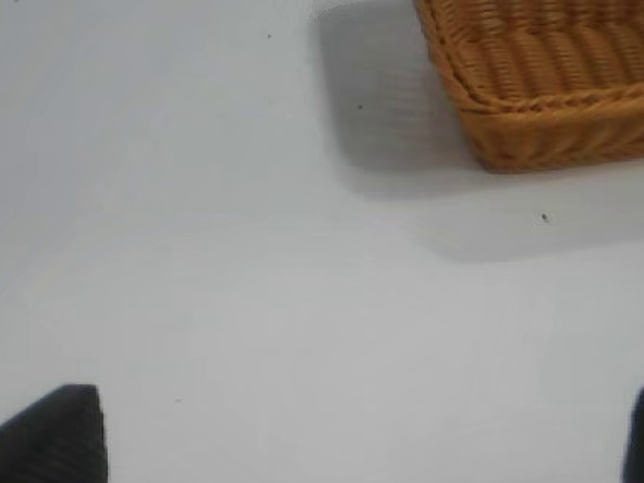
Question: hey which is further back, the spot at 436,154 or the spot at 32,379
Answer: The spot at 436,154

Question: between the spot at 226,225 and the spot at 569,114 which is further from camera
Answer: The spot at 226,225

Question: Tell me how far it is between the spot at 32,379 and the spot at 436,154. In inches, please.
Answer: 9.8 inches

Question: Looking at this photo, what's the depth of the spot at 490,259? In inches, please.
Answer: 16.0 inches

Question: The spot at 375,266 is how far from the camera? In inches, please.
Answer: 16.1 inches

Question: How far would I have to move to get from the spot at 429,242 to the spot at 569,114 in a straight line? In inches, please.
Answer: 3.9 inches

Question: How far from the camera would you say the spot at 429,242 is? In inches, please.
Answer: 16.4 inches

